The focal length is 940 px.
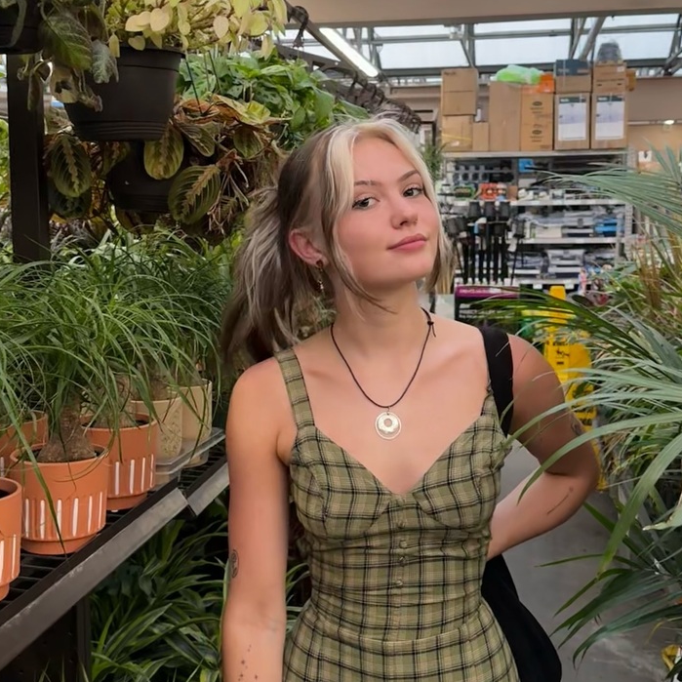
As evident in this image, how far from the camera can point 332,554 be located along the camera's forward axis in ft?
4.13

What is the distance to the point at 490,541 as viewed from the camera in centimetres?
139

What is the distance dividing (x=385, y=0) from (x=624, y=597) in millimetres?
6568

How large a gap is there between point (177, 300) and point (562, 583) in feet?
9.49

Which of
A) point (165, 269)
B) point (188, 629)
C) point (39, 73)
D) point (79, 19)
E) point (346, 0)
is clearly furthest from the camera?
point (346, 0)

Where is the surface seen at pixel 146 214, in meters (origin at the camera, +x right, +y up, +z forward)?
(-0.43, 0.28, 2.09)

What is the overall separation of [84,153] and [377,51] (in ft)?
33.7

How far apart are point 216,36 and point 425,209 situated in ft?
1.75

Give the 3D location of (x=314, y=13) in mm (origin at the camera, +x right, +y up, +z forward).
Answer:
(-204, 2536, 7194)

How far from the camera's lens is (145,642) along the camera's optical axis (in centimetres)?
213

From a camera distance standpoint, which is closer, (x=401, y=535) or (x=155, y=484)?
(x=401, y=535)

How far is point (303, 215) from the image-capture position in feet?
4.50

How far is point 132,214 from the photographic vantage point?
2114mm

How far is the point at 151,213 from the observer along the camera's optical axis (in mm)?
1999

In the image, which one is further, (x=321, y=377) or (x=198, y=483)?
(x=198, y=483)

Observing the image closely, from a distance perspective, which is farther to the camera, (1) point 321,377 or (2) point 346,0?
(2) point 346,0

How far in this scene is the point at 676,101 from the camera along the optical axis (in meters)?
12.5

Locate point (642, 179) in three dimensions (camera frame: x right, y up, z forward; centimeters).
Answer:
(45, 24, 141)

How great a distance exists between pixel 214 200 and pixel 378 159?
0.63 meters

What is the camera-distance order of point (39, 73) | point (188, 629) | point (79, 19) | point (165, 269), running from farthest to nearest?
point (188, 629)
point (165, 269)
point (39, 73)
point (79, 19)

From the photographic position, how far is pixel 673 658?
2.04 meters

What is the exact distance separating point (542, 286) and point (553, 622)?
4.12 m

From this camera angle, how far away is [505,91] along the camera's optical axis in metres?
7.25
